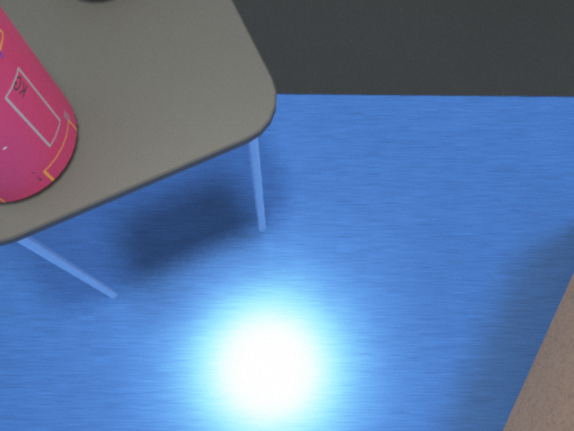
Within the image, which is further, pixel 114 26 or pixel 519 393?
pixel 519 393

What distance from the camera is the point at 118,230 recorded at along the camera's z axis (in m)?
0.584

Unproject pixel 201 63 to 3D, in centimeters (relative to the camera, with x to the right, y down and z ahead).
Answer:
(-4.8, -8.6, 34.6)

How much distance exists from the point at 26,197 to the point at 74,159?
0.103 ft

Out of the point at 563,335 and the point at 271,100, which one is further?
the point at 563,335

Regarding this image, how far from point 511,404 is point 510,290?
10.1 centimetres

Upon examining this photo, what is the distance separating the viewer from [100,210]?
1.934 ft

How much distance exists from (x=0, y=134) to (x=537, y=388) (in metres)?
0.451

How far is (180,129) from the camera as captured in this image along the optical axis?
0.334m

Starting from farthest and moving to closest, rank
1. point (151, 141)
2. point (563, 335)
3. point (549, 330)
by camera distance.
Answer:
point (549, 330)
point (563, 335)
point (151, 141)

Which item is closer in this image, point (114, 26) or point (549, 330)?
point (114, 26)

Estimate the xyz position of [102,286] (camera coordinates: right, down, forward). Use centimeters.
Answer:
(-15.7, 6.0, 52.1)

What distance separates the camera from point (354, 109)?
0.622 m

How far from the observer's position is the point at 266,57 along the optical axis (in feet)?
4.326

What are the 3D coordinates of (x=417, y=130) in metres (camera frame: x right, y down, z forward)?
(0.132, -0.086, 0.616)

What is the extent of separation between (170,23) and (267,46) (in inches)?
39.63

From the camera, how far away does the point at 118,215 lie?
1.930 feet

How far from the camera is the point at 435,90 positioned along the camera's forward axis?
4.264ft

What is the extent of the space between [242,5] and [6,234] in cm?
114.3

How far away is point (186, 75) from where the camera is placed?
34.4cm

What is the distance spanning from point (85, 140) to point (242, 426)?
31.0 centimetres

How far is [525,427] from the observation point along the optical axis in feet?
1.616

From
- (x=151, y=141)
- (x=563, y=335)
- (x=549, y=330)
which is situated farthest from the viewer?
(x=549, y=330)
